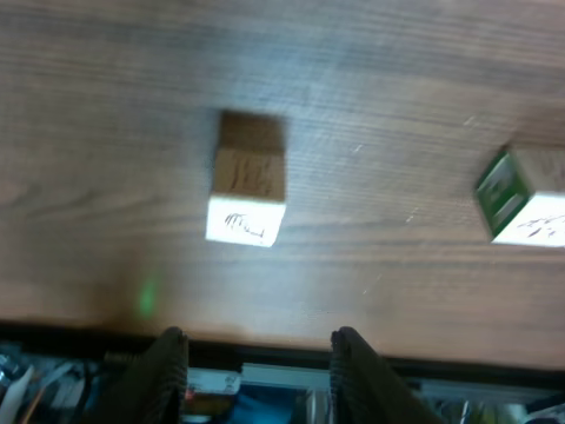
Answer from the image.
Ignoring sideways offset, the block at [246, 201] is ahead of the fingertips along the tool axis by 7 centimeters.
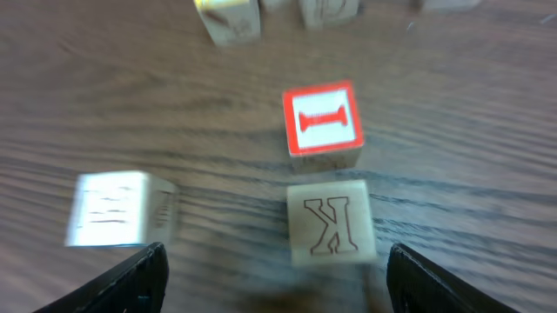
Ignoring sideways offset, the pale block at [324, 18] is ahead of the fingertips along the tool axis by 11 centimeters.
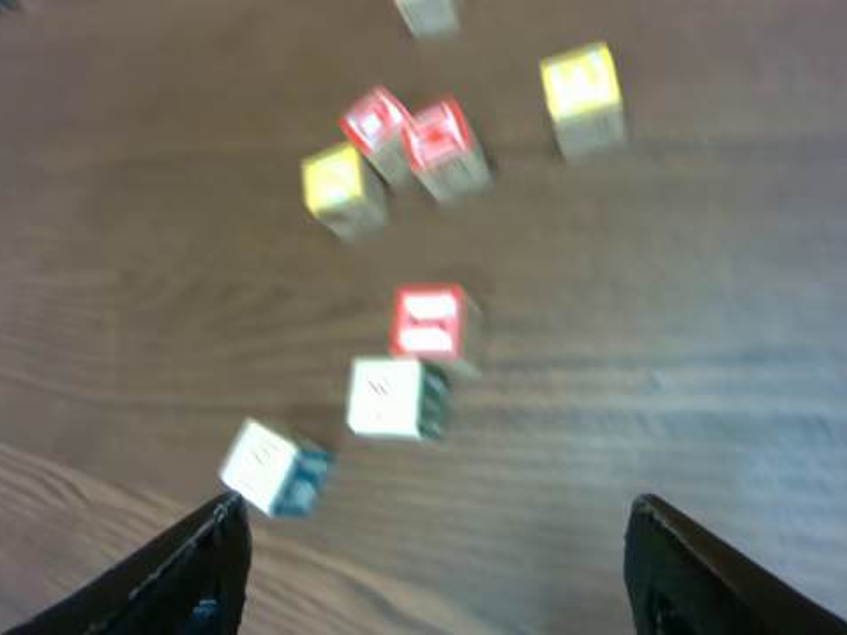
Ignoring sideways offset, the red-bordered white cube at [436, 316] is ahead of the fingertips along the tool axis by 14 centimeters.
